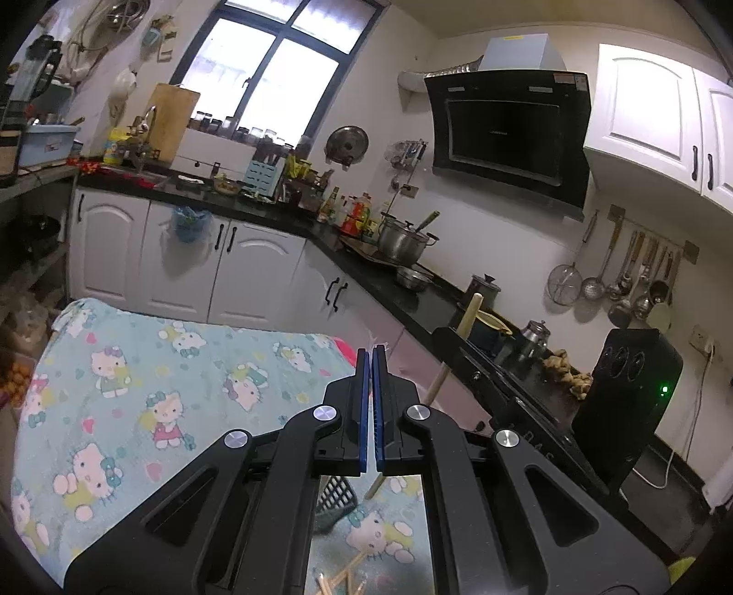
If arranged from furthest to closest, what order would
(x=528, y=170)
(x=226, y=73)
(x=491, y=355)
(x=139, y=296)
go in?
(x=226, y=73) → (x=139, y=296) → (x=528, y=170) → (x=491, y=355)

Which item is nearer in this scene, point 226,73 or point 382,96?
point 226,73

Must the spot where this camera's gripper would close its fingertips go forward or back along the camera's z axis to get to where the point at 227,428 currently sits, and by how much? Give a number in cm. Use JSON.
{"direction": "forward", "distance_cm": 26.0}

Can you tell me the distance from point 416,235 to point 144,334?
1077 millimetres

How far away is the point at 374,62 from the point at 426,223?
1.51 meters

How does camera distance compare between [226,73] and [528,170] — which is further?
[226,73]

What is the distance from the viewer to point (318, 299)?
4.084 ft

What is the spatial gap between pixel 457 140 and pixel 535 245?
26.02 inches

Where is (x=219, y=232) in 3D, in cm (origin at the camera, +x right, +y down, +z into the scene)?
(-68.0, -27.4, 116.9)

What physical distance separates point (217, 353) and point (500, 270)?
1133 millimetres

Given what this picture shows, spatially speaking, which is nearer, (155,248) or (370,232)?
(155,248)

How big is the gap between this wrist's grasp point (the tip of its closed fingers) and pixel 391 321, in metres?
0.74

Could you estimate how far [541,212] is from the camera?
102.1 cm

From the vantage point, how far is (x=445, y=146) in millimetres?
1330

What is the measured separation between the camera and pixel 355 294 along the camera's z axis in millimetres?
1033

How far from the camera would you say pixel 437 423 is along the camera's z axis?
7.4cm

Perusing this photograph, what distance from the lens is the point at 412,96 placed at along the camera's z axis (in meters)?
1.81

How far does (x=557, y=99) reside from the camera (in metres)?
0.67

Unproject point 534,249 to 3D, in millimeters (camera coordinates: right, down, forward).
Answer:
(715, -180, 1039)

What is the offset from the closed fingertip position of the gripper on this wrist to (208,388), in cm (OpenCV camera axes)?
(-29.3, 14.7, 31.6)

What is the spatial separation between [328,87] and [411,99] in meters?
0.65

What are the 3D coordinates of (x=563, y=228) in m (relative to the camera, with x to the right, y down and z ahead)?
(0.811, -0.259, 0.935)

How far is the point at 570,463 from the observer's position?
0.270 ft

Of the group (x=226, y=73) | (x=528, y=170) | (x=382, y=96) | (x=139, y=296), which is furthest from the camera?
(x=382, y=96)

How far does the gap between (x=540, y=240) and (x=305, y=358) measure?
1.02 metres

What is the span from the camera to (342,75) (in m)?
1.60

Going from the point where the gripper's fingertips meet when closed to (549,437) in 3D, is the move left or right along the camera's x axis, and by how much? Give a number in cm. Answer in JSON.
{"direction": "right", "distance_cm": 7.9}
